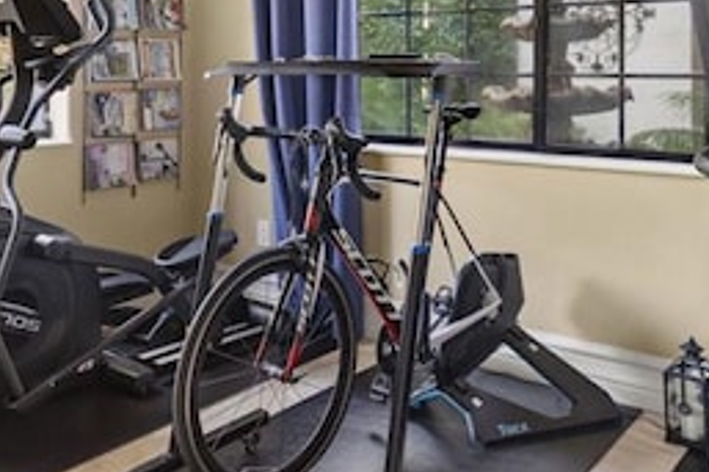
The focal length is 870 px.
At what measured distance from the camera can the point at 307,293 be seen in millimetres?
2442

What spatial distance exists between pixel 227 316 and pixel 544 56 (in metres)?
1.81

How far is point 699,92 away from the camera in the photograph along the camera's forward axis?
328 centimetres

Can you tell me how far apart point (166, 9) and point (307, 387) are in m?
1.94

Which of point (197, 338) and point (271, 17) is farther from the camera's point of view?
point (271, 17)

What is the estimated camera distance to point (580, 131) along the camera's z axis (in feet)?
11.5

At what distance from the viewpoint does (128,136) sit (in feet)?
13.2

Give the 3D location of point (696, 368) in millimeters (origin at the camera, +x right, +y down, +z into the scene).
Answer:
(1028, 386, 3049)

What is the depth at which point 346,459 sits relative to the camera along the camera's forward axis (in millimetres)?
2838

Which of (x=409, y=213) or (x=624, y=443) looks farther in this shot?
(x=409, y=213)

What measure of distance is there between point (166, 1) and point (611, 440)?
2.64 metres

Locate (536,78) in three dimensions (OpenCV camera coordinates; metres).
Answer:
(0.69, -0.62, 3.53)

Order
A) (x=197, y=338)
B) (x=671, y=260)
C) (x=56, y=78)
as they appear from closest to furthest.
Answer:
(x=197, y=338), (x=56, y=78), (x=671, y=260)

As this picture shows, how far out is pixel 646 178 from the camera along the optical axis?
3.31m

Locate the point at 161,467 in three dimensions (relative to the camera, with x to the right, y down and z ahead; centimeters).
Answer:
(-54, 63, 244)

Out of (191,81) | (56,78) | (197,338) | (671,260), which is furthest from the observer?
(191,81)

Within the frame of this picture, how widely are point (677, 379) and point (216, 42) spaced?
8.01 feet

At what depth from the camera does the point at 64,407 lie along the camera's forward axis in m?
3.07

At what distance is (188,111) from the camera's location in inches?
170

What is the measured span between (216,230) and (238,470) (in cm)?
69

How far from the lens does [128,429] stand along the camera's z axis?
2948mm

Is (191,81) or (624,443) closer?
(624,443)

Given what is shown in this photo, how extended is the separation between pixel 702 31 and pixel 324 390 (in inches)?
77.9
